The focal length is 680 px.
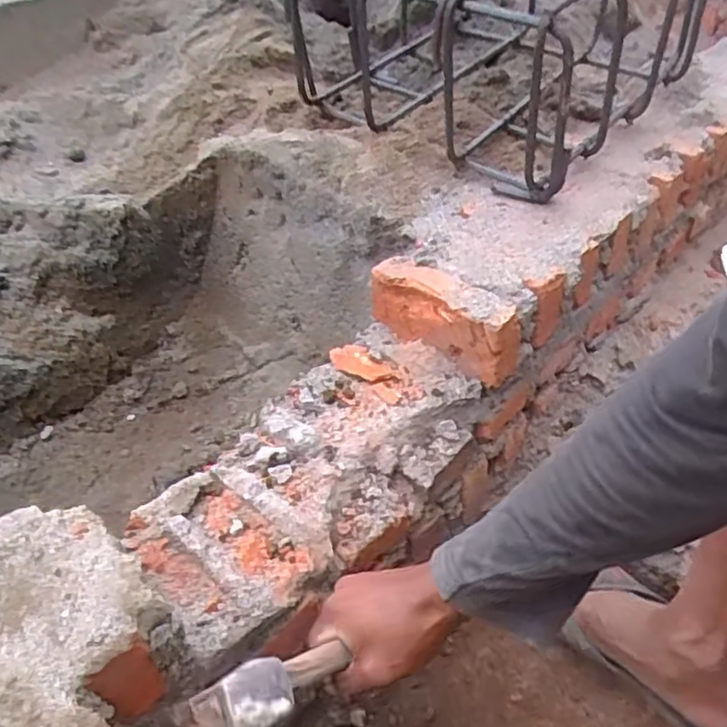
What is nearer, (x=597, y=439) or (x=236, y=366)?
(x=597, y=439)

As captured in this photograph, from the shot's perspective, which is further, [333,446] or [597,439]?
[333,446]

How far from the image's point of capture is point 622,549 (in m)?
0.41

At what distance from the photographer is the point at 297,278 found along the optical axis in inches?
34.80

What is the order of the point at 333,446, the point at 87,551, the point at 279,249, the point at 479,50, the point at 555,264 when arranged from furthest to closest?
1. the point at 479,50
2. the point at 279,249
3. the point at 555,264
4. the point at 333,446
5. the point at 87,551

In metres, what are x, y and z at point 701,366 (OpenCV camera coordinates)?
(0.178, 0.002, 0.357)

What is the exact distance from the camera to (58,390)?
34.55 inches

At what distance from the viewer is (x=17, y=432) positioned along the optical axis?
2.778ft

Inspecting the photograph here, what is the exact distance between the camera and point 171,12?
109.1cm

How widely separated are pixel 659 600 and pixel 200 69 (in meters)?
0.90

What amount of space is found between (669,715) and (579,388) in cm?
33.2

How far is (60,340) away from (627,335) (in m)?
0.72

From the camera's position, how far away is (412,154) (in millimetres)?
808

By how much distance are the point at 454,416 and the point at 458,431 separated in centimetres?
1.7

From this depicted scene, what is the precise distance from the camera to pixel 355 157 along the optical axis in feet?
2.64

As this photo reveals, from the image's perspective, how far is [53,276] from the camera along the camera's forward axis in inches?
34.33

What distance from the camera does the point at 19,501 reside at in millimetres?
800

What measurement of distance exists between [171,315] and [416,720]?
621 mm

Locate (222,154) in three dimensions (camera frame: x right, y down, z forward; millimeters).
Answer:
(-185, -275, 892)

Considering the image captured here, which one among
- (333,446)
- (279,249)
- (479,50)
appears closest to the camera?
(333,446)

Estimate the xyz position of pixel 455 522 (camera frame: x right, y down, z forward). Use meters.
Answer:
(0.095, 0.165, 0.700)

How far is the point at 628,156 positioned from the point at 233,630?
0.69 m

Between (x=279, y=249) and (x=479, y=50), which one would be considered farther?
(x=479, y=50)
